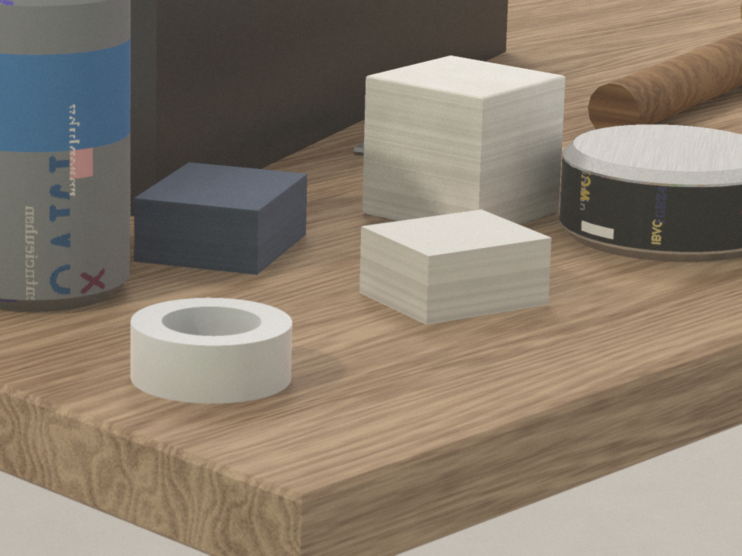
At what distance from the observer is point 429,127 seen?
103.9cm

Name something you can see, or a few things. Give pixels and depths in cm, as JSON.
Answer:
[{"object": "block", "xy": [462, 140], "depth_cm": 103.1}]

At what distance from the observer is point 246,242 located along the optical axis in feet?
3.216

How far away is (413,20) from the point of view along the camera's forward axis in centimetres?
126.8

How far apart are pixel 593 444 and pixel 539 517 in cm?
227.5

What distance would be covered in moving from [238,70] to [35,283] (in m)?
0.209

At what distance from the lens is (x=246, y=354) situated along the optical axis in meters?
0.842

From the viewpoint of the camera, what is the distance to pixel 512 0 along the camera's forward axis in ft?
5.018

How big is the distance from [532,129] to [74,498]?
292mm

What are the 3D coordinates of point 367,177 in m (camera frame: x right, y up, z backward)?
(-0.001, 0.039, -1.063)

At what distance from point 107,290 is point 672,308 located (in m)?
0.199

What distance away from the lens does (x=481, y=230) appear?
95.6 cm

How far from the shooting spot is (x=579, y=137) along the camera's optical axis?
1.052 meters

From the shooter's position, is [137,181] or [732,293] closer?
[732,293]

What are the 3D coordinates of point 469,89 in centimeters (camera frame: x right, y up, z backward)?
(3.8, 7.2, -103.4)

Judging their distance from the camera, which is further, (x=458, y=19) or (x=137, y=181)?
(x=458, y=19)

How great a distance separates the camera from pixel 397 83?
3.426ft

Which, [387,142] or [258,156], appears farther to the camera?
[258,156]
